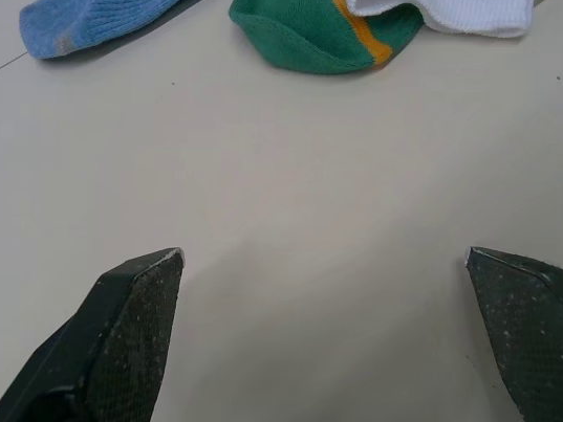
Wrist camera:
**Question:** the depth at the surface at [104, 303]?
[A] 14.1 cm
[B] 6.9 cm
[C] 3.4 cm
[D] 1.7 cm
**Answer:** B

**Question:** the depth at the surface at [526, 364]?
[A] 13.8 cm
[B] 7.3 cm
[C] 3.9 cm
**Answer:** B

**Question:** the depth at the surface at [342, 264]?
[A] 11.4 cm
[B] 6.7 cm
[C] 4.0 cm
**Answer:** A

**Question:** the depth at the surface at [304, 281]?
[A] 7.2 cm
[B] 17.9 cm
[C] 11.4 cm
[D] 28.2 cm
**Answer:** C

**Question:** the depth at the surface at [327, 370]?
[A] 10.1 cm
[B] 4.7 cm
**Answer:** A

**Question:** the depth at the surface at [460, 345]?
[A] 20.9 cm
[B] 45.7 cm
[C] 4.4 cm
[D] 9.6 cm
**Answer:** D

